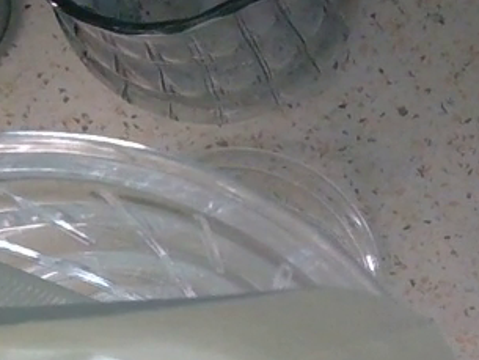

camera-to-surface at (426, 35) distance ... 23.1 centimetres
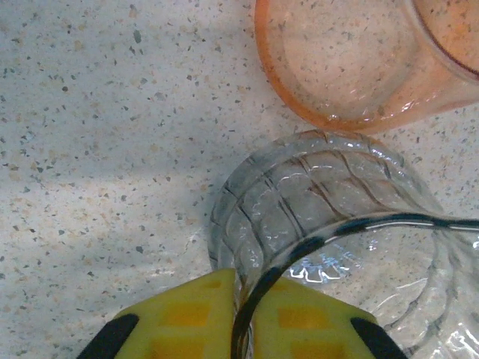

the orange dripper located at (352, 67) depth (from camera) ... 15.7 centimetres
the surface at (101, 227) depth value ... 14.8 centimetres
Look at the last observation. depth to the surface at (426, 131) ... 17.2 centimetres
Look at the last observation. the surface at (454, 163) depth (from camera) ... 18.0 centimetres
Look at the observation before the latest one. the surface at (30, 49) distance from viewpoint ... 25.2 centimetres
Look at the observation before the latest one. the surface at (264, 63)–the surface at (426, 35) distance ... 6.2 centimetres
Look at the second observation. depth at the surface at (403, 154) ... 17.2 centimetres
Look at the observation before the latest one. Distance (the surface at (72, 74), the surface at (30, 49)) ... 1.9 centimetres
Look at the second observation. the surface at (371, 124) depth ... 16.3 centimetres
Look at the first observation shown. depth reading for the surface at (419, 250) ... 23.5 centimetres
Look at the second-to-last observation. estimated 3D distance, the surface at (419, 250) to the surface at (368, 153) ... 4.4 centimetres
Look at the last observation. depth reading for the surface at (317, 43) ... 15.1 centimetres
